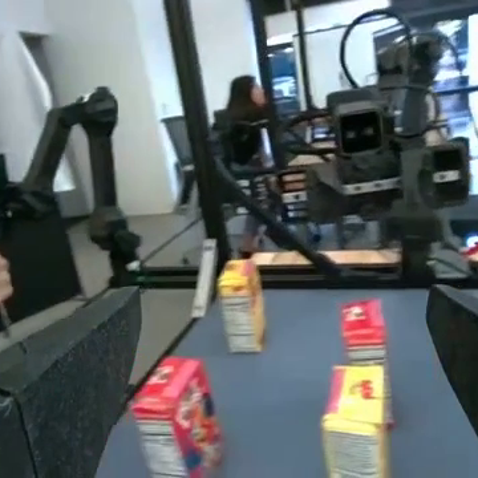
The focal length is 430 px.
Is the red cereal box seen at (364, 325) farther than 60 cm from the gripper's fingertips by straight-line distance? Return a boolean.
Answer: false
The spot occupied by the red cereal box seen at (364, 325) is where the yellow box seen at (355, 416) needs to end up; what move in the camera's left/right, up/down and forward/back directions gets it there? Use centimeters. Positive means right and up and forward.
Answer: (3.6, 4.1, 11.3)
